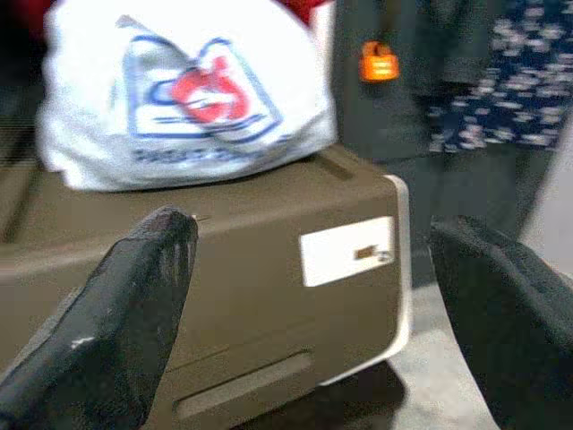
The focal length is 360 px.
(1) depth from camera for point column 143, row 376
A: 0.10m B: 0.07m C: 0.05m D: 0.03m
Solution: B
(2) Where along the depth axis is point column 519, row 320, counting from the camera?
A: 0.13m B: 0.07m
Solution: B
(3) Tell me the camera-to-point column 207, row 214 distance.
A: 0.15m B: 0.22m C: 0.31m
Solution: C
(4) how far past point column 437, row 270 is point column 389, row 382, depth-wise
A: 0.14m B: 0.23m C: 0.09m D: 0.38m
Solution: D
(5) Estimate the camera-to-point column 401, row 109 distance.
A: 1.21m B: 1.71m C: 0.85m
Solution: C
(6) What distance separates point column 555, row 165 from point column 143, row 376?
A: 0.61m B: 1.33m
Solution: B
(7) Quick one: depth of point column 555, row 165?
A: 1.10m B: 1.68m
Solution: A
